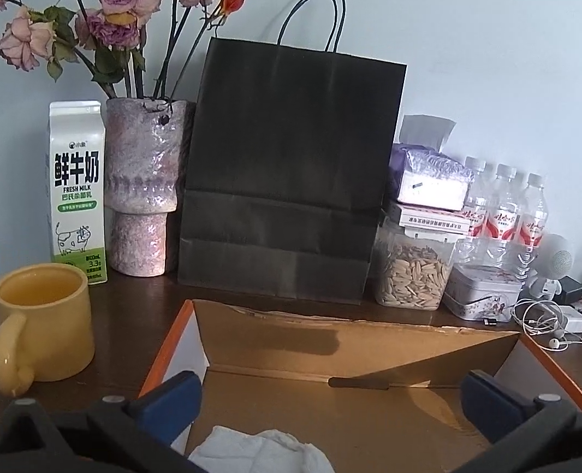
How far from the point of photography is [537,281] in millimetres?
625

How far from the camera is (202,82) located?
473 mm

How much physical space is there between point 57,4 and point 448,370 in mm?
751

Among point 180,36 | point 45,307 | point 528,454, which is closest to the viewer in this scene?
point 528,454

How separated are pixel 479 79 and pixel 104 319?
0.626 metres

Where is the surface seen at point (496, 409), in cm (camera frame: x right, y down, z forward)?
(5.9, 5.0, 10.0)

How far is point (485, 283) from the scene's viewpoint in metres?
0.523

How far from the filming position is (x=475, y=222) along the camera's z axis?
585 millimetres

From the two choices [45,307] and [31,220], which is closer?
[45,307]

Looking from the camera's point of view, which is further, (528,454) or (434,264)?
(434,264)

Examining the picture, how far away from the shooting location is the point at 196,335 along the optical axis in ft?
1.101

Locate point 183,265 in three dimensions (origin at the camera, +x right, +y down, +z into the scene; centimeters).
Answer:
(-14.3, 3.7, 52.6)

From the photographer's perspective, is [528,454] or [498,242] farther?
[498,242]

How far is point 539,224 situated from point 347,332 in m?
0.450

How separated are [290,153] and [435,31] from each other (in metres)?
0.306

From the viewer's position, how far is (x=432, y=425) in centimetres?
31.1

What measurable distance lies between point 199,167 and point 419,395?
1.198ft

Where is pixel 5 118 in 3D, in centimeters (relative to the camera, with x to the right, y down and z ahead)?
(-49.7, -21.4, 55.8)

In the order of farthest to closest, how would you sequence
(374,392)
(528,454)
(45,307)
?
(374,392) → (45,307) → (528,454)

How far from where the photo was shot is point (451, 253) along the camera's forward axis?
526 mm

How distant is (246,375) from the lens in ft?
1.161

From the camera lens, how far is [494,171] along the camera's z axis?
1.935 ft

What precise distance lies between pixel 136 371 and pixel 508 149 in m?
0.622
